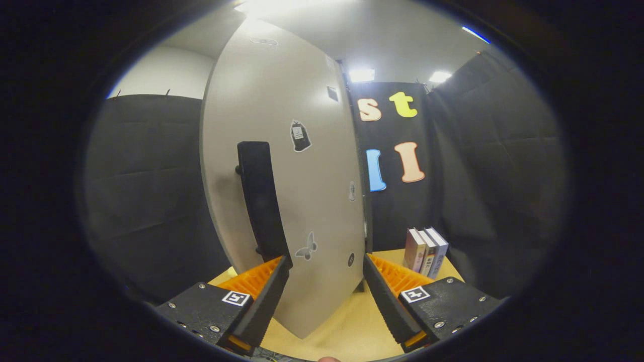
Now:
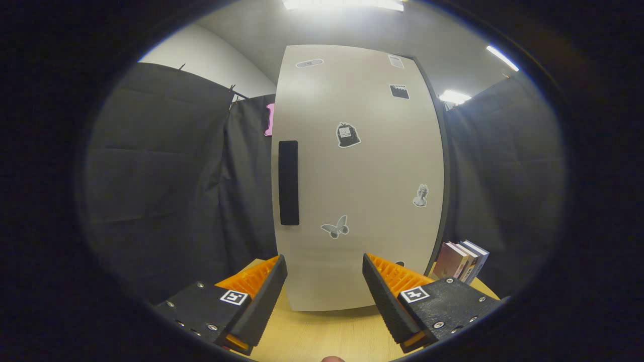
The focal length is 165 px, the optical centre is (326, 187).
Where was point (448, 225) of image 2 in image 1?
[434, 210]
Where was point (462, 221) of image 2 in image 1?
[448, 206]
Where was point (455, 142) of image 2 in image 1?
[436, 126]
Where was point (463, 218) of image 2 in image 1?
[449, 203]
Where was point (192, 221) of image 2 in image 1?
[204, 222]
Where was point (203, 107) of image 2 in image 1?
[197, 125]
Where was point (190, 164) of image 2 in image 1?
[195, 175]
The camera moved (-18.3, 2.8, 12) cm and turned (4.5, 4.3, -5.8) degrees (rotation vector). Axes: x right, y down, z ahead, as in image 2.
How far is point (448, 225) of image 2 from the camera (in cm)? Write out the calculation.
Same point in image 1: (434, 210)
Lens distortion: too large to triangulate
Depth by eye ~ 86.6 cm
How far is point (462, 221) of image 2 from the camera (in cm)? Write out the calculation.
Same point in image 1: (448, 206)
Lens distortion: too large to triangulate
Depth by eye ~ 79.7 cm
